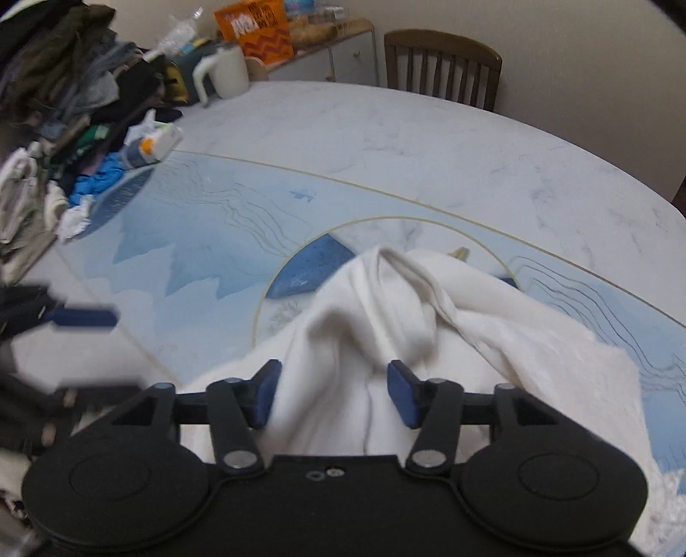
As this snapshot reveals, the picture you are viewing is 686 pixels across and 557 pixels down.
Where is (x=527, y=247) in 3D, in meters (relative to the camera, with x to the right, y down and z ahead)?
(0.206, -0.052, 0.301)

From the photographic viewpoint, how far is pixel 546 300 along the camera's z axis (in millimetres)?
266

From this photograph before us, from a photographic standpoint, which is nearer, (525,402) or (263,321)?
(525,402)

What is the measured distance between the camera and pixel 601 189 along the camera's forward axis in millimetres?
342

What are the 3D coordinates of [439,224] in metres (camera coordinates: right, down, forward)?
(0.113, -0.077, 0.330)

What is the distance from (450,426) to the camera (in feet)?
0.22

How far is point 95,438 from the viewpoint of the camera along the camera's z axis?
5.2 centimetres

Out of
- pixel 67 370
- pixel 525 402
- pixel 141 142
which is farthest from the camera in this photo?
pixel 141 142

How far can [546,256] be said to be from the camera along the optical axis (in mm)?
293

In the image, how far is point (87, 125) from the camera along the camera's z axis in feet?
1.44

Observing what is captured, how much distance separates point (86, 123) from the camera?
0.43 metres

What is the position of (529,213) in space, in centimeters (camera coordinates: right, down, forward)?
(23.1, -9.9, 32.7)

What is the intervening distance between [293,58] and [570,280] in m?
0.84

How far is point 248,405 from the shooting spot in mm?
90

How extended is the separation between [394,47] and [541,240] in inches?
40.80

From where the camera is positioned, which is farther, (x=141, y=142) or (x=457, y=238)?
(x=141, y=142)

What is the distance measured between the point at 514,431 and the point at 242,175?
0.45 metres

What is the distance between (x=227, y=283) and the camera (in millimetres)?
322

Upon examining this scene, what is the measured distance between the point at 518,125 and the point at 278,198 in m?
0.43

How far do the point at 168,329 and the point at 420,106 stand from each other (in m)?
0.53

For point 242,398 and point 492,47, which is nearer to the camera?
point 242,398

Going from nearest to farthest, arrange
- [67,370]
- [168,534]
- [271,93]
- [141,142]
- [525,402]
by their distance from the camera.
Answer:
[168,534] → [525,402] → [67,370] → [141,142] → [271,93]

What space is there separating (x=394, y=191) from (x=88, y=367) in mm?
420
